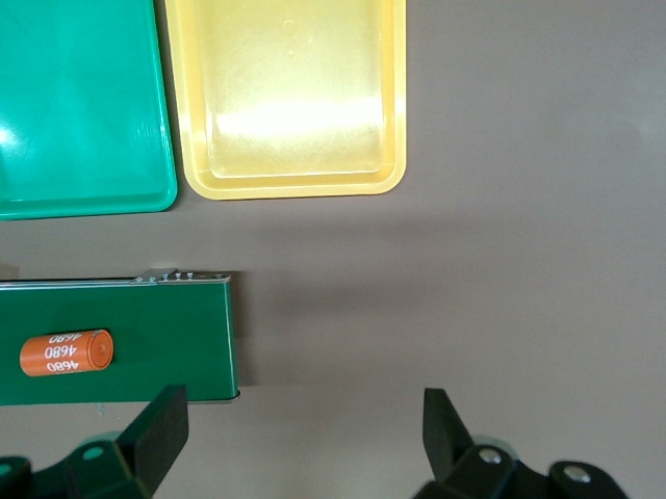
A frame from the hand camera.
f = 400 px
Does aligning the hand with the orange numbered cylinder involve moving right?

No

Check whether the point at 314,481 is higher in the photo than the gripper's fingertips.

No

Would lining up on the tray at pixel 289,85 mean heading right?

No

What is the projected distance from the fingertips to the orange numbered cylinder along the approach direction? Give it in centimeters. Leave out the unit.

27.6

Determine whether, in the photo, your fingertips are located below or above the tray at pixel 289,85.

Below

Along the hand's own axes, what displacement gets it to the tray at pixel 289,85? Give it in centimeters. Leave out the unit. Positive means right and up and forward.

(-4.1, 22.1, 34.8)

